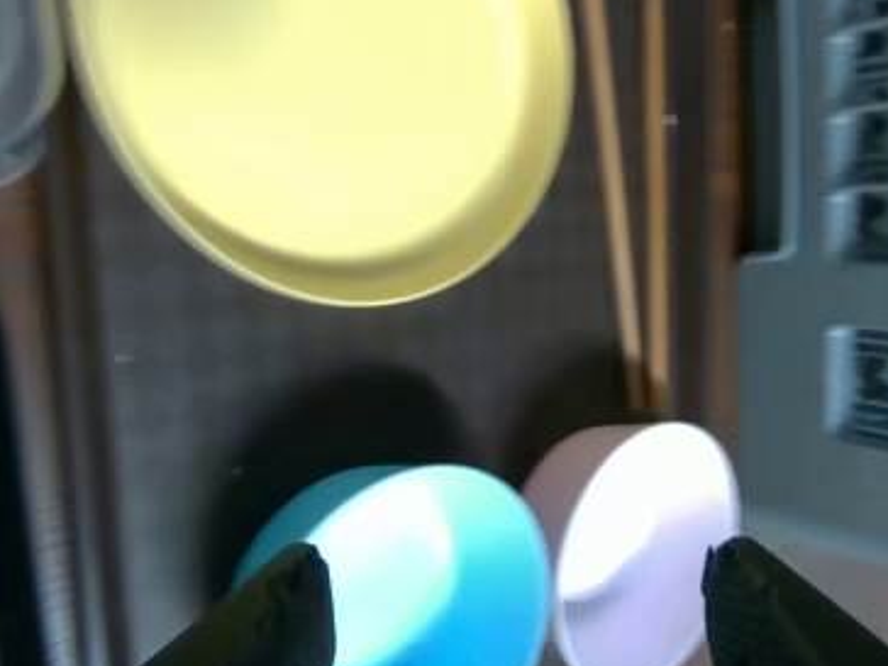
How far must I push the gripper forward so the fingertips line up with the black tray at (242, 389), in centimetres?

15.8

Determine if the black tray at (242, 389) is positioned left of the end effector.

Yes

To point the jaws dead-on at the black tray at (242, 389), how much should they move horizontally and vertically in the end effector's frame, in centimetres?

left 9.1 / down 7.3

